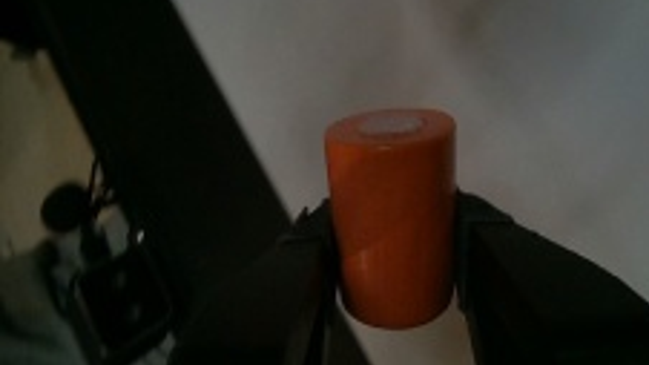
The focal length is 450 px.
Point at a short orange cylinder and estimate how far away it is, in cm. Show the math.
Location: (391, 214)
Edge pixels: (334, 219), (452, 219)
Size in pixels = 452 - 334 = 118 px
Real size ≈ 2.8 cm
Distance from the camera = focal length · real size / size in pixels = 450 · 2.8 / 118 = 10.7 cm
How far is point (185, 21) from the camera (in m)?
0.249
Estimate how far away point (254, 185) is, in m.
0.239
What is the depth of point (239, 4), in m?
0.231
